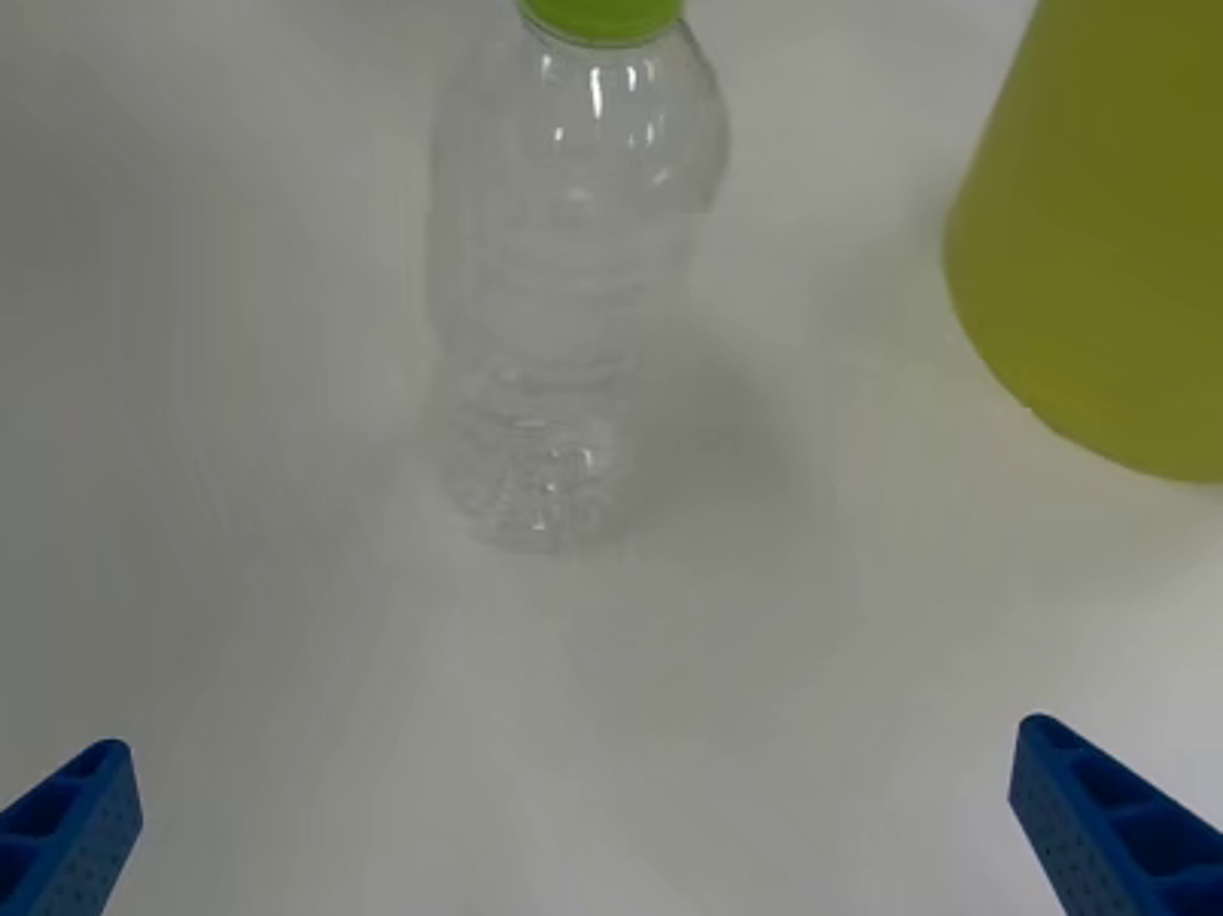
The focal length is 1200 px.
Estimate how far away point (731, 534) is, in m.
0.383
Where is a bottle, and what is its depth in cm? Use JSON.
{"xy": [576, 174], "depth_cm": 23.0}
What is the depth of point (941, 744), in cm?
35.5
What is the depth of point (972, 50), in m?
0.506
